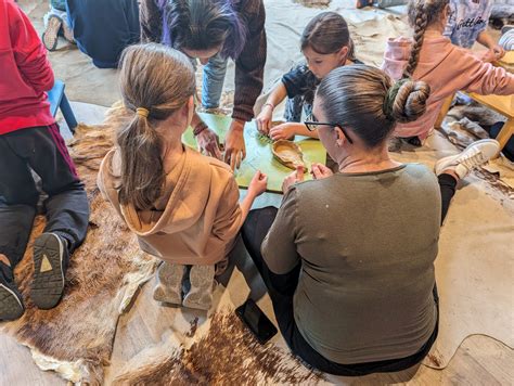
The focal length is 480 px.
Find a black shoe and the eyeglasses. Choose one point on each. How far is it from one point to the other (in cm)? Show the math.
Black shoe: at (49, 270), depth ≈ 156.4 cm
Eyeglasses: at (315, 125), depth ≈ 116.8 cm
Difference across the image ≈ 92.2 cm
Depth difference = 156.4 − 116.8 = 39.6 cm
Distance = √(difference across the image² + depth difference²) = √(92.2² + 39.6²) = 100.3 cm
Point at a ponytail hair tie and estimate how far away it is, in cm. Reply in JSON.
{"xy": [392, 98], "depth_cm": 105.6}
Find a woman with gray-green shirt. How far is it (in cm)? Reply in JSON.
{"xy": [360, 232], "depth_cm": 104.7}
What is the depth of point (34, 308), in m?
1.55
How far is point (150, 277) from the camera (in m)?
1.65
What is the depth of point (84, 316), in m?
1.54
